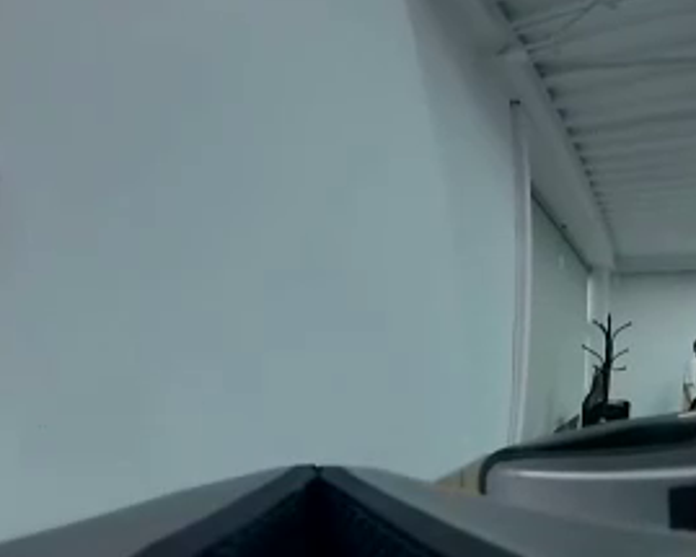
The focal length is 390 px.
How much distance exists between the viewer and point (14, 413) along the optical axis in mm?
360

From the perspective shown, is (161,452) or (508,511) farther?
(161,452)

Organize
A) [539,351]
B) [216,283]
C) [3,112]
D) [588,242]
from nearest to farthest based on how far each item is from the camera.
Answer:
[3,112] < [216,283] < [539,351] < [588,242]

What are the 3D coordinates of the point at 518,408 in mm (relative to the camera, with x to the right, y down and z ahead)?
(765, 574, 1639)

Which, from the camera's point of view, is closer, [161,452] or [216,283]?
[161,452]

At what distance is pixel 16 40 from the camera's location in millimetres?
353

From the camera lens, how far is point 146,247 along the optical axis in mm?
502

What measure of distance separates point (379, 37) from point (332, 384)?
0.894 metres

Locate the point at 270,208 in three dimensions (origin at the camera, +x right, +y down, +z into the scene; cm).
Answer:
(-13.6, -12.4, 67.1)

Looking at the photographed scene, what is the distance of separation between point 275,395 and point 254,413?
0.051m

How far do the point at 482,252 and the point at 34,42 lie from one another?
1.394 meters

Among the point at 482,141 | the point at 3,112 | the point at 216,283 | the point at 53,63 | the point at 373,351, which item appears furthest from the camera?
the point at 482,141

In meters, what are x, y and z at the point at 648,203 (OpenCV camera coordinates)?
(2.805, -0.685, 3.165)

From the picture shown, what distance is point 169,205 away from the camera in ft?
1.736

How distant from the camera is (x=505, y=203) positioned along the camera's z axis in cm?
165.6

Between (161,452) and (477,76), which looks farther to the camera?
(477,76)

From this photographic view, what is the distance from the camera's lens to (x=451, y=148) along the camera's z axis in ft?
4.095

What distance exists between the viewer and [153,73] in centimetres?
50.4

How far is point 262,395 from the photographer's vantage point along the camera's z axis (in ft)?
2.111

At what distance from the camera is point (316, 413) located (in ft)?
2.425

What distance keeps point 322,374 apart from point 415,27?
1095mm

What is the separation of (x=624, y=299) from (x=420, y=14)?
5.026 meters

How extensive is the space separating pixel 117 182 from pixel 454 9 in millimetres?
1470
